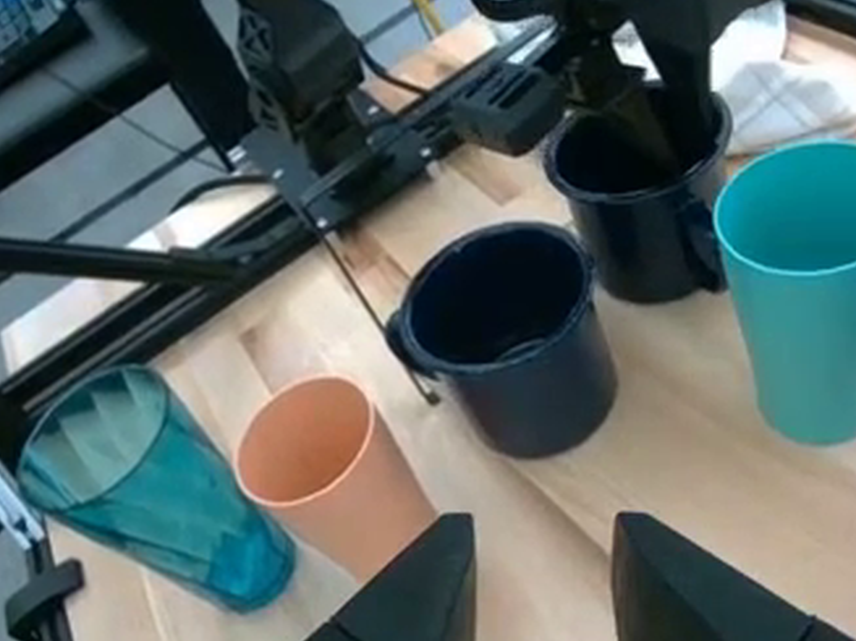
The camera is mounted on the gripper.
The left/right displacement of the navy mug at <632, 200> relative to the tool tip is 7.0 centimetres to the right.
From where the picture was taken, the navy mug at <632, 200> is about 44.3 centimetres away.
